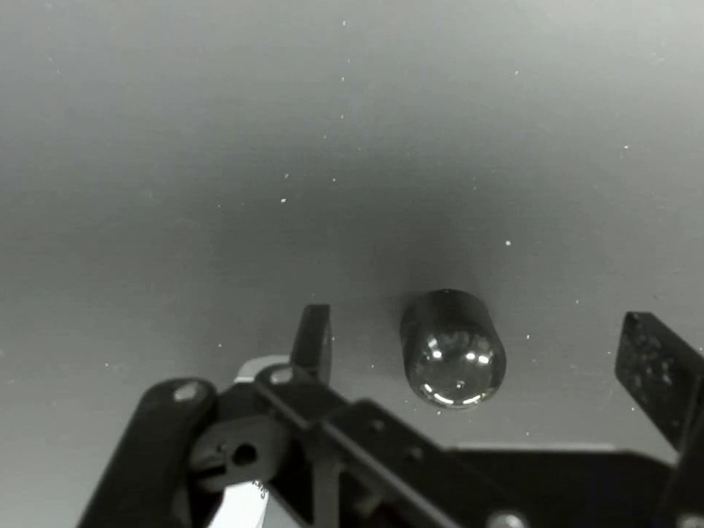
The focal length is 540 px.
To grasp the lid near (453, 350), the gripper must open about 49 mm.
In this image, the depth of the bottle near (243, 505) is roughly 277 mm.
